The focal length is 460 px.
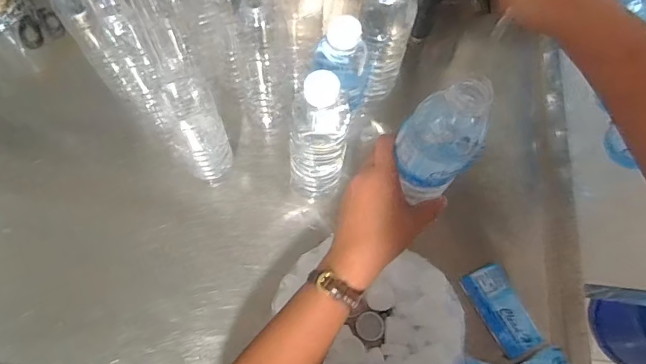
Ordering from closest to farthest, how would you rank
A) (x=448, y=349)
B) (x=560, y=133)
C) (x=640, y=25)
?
1. (x=640, y=25)
2. (x=448, y=349)
3. (x=560, y=133)

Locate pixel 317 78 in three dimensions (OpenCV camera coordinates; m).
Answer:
(-0.006, -0.089, 0.408)

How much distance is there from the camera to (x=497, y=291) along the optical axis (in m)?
0.553

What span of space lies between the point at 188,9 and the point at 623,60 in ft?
1.476

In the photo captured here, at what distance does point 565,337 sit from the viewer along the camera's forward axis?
21.71 inches

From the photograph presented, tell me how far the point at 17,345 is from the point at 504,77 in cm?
75.8

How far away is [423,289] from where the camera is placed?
0.517 m

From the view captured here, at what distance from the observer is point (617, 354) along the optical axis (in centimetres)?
132.4

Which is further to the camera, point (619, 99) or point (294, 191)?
point (294, 191)

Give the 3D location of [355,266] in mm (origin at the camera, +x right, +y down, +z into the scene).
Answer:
(27, 73, 397)

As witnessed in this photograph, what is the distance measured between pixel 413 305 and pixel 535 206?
0.230 metres

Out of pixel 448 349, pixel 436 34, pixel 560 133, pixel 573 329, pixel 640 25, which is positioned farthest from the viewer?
pixel 436 34

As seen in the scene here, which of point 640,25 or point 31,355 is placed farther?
point 31,355

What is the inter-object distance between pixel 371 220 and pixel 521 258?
303 mm

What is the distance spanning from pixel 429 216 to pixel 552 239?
24.8cm

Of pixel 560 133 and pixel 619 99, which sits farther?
pixel 560 133

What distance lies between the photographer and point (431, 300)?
0.513m

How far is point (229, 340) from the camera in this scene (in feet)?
1.729

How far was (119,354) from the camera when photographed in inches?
20.70

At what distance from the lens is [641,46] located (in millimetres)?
378

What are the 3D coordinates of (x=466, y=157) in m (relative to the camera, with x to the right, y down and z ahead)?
(0.118, -0.020, 0.398)

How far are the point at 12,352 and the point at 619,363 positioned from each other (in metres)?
1.467

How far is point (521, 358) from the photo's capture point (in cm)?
52.7
